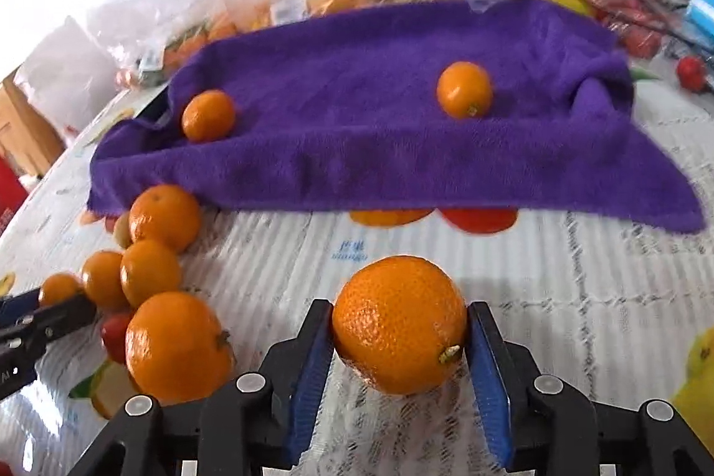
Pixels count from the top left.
I'm curious, is the big orange at 400,322 narrower than 2 centimetres? no
The purple towel at 331,156 doesn't move. Which direction in the frame, up or down, does the small orange at 179,356 have to travel to reach it? up
The purple towel at 331,156 is fixed in place. Closer to the camera or farther from it: which way does the big orange at 400,322 have to go to reach it? farther
What depth direction, closer to the camera or farther from it, takes the purple towel at 331,156 to the small orange at 179,356? closer
in the photo, does the purple towel at 331,156 have to go down or up to get to the big orange at 400,322? down
To bring the small orange at 179,356 to the big orange at 400,322, is the motion to the right or to the left in the image? right
